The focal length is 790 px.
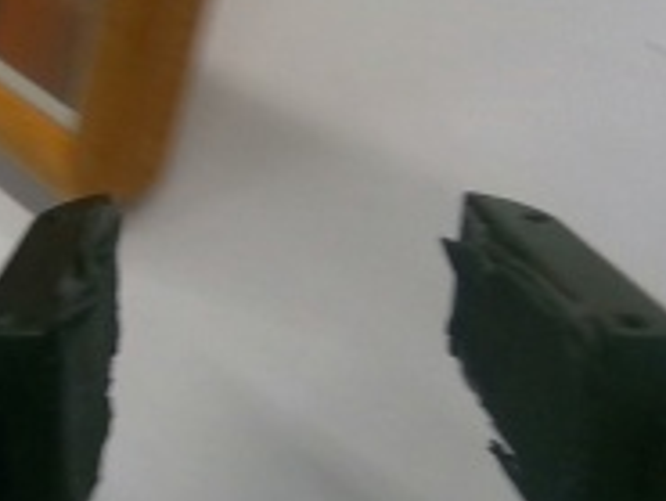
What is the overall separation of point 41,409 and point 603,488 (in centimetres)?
5.3

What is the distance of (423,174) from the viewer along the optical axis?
0.611 ft

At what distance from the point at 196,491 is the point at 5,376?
0.079m

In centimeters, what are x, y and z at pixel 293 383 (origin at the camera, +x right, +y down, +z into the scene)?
(-0.8, 2.6, 15.3)

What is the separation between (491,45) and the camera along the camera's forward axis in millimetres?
214

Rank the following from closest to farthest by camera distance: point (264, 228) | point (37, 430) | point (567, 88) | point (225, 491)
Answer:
point (37, 430) → point (225, 491) → point (264, 228) → point (567, 88)

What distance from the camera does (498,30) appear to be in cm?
21.8

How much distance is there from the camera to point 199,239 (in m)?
0.170

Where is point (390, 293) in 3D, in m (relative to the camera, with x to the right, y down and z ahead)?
(0.011, 0.009, 0.167)

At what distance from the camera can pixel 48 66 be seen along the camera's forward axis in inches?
6.36

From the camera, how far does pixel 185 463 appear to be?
0.142 metres

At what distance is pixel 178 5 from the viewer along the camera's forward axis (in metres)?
0.144

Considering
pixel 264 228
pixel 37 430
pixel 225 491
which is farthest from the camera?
pixel 264 228

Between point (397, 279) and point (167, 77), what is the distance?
6.4cm

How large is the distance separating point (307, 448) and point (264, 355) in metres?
0.020

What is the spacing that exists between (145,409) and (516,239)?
8.6cm

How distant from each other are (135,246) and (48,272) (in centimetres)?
9.2

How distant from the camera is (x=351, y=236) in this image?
17.5 cm

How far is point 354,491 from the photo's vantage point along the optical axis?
0.142m

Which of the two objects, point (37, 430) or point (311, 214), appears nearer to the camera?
point (37, 430)

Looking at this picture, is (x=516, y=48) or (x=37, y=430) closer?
(x=37, y=430)

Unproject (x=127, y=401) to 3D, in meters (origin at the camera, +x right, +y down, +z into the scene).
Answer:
(-0.040, 0.029, 0.148)
